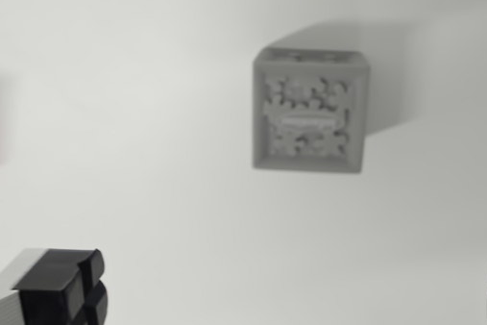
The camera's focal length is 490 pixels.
Determine whether the grey cube is narrower than 0.03 m.
No

